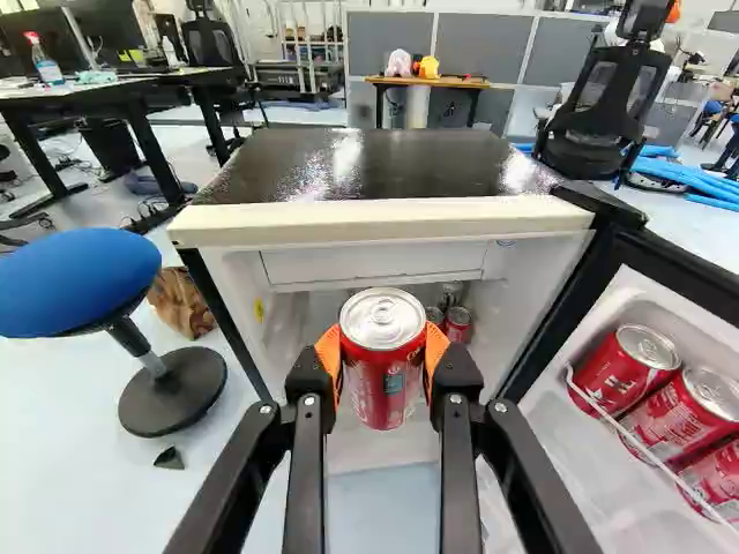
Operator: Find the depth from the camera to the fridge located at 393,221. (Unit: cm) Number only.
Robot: 27.1
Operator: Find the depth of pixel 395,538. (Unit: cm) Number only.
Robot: 67.5
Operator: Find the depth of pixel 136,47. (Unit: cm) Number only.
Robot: 156.7
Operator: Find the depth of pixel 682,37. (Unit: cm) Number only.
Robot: 229.6
